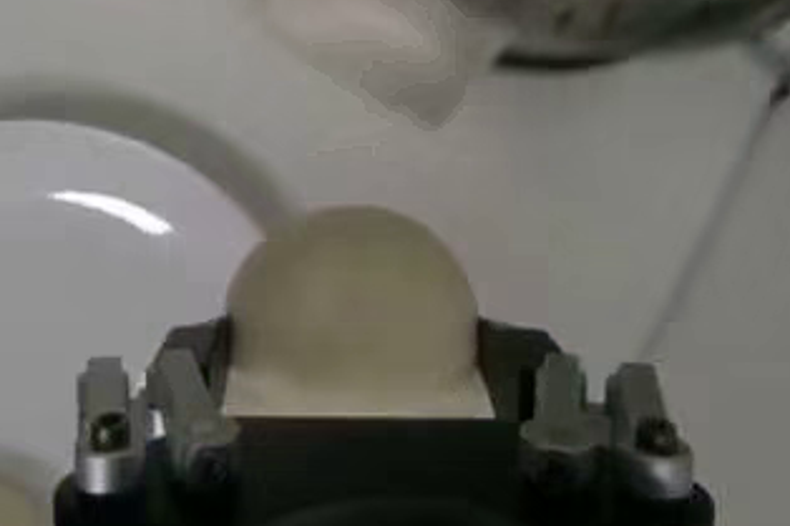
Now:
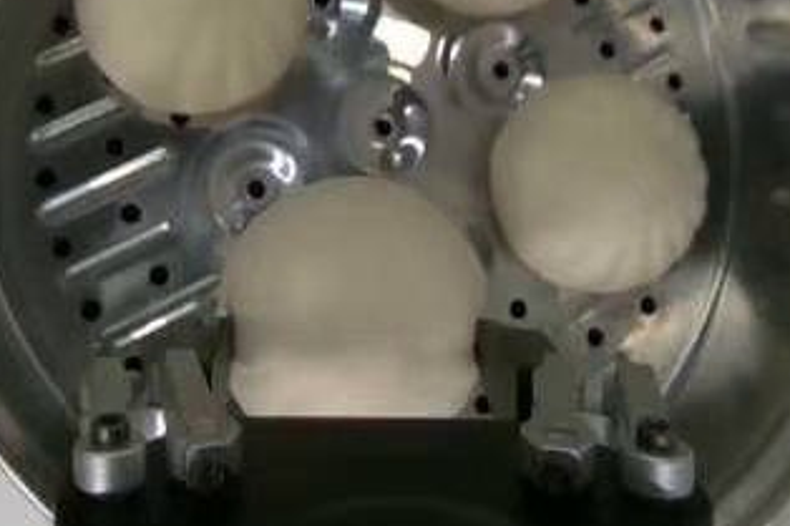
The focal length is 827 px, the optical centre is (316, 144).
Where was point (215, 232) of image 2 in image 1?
out of view
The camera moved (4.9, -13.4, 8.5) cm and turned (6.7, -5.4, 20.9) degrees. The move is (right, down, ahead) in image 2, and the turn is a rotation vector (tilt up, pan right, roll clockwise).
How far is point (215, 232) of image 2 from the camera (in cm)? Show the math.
In image 1: out of view, so can't triangulate
Depth by eye ≈ 28.7 cm
